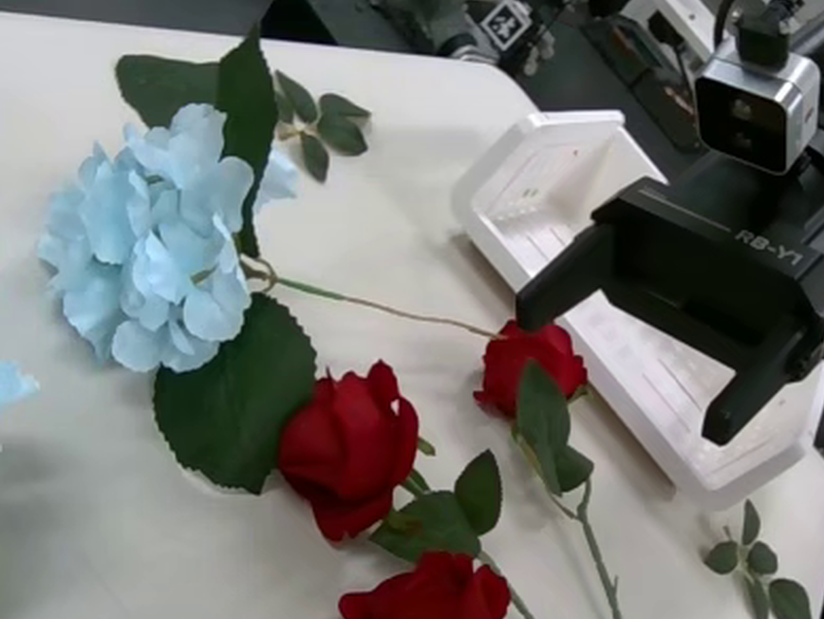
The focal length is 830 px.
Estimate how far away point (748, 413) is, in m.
0.326
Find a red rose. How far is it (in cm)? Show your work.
Position in the image: (349, 453)
Edge pixels: (292, 486), (414, 409)
Span in the image = sqrt((414 - 292)^2 + (486 - 409)^2) = 144 px
Real span ≈ 7.9 cm
Depth = focal length * real span / span in the image = 830 * 7.9 / 144 = 45.5 cm
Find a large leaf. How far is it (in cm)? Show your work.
Position in the image: (231, 419)
Edge pixels: (190, 467), (277, 305)
Span in the image = sqrt((277 - 190)^2 + (467 - 305)^2) = 184 px
Real span ≈ 9.1 cm
Depth = focal length * real span / span in the image = 830 * 9.1 / 184 = 41.0 cm
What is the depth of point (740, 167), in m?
0.370
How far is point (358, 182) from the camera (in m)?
0.680
